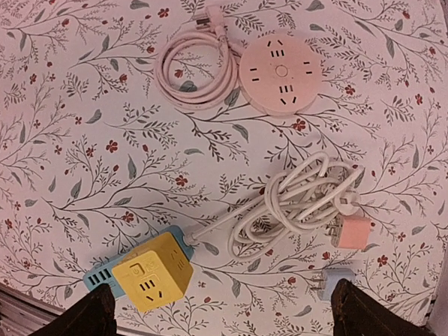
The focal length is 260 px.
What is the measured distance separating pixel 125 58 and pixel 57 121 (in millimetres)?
138

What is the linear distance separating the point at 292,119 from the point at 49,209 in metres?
0.37

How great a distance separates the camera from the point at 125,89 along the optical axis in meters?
0.32

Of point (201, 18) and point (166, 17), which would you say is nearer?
point (201, 18)

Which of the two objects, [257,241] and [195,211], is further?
[195,211]

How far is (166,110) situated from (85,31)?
19.3 cm

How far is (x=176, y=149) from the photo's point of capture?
0.32 meters

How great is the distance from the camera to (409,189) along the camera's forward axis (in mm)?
309

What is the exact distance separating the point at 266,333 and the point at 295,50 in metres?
0.39

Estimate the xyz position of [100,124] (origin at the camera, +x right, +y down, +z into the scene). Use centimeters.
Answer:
(-16.8, -5.9, 31.7)

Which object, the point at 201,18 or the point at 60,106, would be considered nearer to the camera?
the point at 201,18

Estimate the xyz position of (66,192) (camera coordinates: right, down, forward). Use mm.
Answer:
(-226, 35, 321)

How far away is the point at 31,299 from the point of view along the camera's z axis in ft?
1.08

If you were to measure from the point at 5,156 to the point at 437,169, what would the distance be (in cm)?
70.6

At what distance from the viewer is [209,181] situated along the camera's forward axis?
12.43 inches

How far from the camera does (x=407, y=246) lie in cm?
31.1

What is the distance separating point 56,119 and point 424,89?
0.56 metres

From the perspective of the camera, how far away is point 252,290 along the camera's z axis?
319 millimetres

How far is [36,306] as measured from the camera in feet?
1.09

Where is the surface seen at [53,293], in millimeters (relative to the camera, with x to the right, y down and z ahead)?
(-287, 212, 328)

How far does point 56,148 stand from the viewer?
0.32 meters
